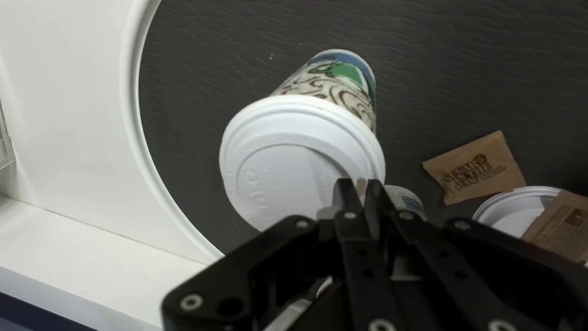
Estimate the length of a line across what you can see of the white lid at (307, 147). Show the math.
Real size ≈ 8.1 cm
Edge pixels: (226, 190), (360, 120)
Size in the image = √((360 − 226)² + (190 − 120)²) = 151 px
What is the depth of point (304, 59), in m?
0.264
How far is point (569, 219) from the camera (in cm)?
24.3
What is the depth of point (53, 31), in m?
0.336
